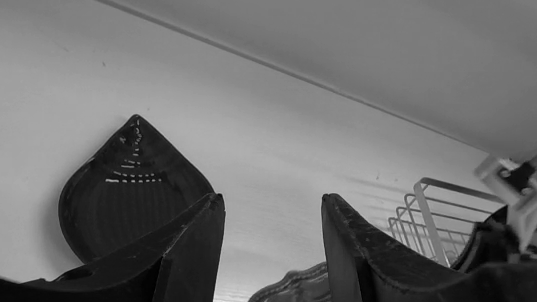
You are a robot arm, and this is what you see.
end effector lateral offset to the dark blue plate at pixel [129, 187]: Left by 163 mm
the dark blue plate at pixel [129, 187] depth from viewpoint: 420 mm
